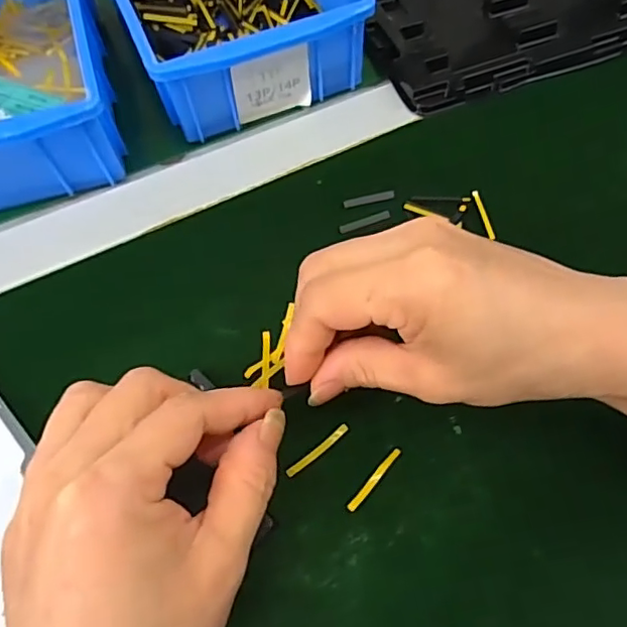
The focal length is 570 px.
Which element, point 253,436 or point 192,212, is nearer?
point 253,436

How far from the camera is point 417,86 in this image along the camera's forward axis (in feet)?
1.154

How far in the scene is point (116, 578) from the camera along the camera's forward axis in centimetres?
16.7

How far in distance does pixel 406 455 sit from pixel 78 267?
0.197 metres

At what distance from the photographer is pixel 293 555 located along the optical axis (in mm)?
245

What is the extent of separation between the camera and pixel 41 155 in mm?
311

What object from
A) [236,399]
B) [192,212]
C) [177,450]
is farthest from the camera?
[192,212]

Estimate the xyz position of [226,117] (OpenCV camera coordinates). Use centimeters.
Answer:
(-5.3, -12.1, 34.8)

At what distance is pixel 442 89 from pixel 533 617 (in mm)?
295

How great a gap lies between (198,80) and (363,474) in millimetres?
226

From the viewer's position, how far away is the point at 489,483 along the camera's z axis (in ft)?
0.822

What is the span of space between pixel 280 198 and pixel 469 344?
0.596ft

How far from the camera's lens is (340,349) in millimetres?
221

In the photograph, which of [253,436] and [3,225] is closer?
[253,436]

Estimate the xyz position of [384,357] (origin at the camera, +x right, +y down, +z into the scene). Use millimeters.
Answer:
(27, 16, 211)

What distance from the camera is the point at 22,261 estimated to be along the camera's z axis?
0.318 m

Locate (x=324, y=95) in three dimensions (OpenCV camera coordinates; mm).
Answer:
(7, -142, 363)

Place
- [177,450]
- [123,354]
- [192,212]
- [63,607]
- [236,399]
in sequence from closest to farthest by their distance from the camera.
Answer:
[63,607], [177,450], [236,399], [123,354], [192,212]

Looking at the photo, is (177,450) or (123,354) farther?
(123,354)

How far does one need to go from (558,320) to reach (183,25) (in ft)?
1.072

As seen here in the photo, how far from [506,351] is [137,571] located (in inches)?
5.07

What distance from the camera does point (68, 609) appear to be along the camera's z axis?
0.548ft

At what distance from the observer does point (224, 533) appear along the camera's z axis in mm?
191
